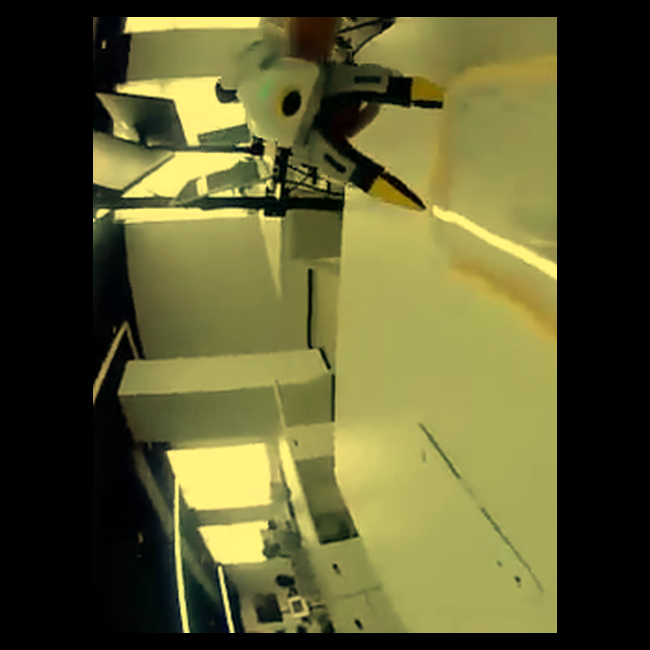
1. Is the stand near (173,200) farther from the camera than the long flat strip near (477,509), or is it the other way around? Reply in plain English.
The stand lies farther out.
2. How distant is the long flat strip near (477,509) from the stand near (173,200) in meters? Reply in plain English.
Around 0.89 meters, point to point.
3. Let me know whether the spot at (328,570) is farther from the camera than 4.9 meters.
No
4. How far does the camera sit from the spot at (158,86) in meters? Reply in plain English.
Around 4.05 meters.
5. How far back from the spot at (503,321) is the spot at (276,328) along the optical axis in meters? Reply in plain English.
Just about 5.05 meters.
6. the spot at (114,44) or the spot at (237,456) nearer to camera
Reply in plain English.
The spot at (114,44) is closer.
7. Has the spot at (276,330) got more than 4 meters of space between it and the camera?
Yes
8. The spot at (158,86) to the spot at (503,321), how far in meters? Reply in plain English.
Looks like 5.30 meters.
